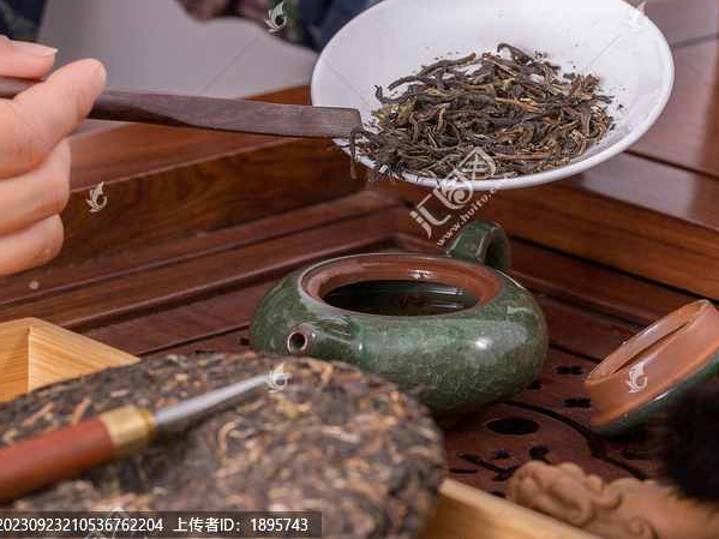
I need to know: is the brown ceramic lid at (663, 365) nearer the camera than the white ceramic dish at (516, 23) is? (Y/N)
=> Y
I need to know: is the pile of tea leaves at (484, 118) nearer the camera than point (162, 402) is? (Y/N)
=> N
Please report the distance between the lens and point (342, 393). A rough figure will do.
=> 43 cm
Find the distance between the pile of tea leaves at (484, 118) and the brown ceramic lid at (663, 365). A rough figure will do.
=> 14 cm
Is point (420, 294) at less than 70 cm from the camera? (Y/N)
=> Y
